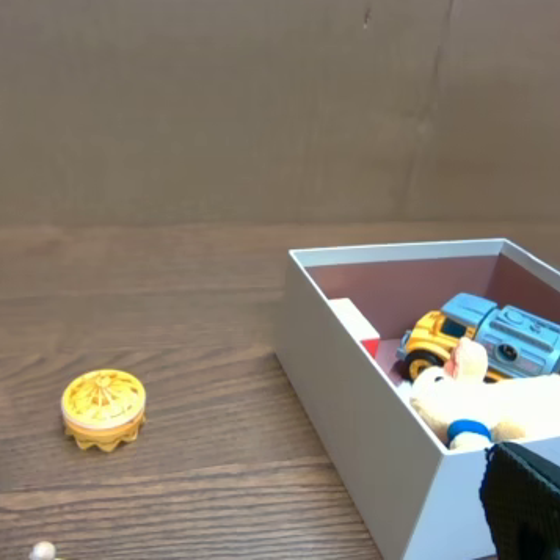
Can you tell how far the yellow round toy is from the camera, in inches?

about 12.6 inches

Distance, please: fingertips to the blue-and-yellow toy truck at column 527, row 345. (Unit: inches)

about 11.9 inches

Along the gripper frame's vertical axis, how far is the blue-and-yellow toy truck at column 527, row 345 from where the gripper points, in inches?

down: 4.4 inches

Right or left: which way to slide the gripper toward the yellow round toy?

left

